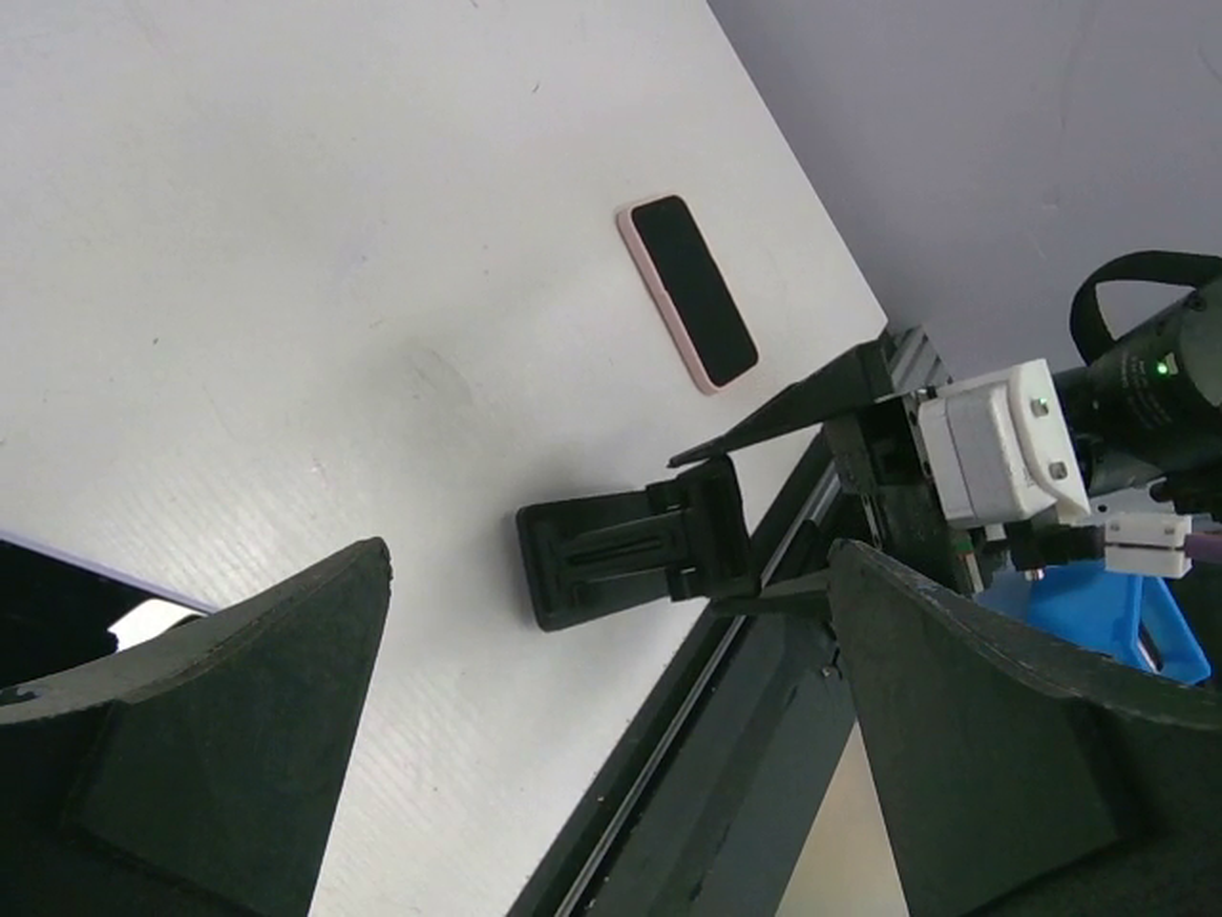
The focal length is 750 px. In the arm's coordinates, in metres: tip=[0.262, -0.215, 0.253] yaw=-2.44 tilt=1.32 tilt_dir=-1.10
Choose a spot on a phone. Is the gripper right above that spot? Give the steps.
Phone: pixel (659, 230)
Spot straight below the gripper: (241, 654)
Offset right in the picture ≈ 0.232 m
Offset up in the picture ≈ 0.318 m
Picture right, in the arm's axes = (cos(yaw), sin(yaw)) = (cos(-2.44), sin(-2.44)) = (-0.764, -0.645)
Picture up, in the arm's axes = (-sin(yaw), cos(yaw)) = (0.645, -0.764)
Move = offset right · picture right + offset up · picture up = 0.232 · (-0.764, -0.645) + 0.318 · (0.645, -0.764) = (0.028, -0.393) m
New position = tip + move = (0.262, -0.215) + (0.028, -0.393) = (0.290, -0.608) m
Length of the move = √(0.028² + (-0.393)²) = 0.394 m
Lined up (within 0.02 m)? 0.394 ≥ 0.02, so no
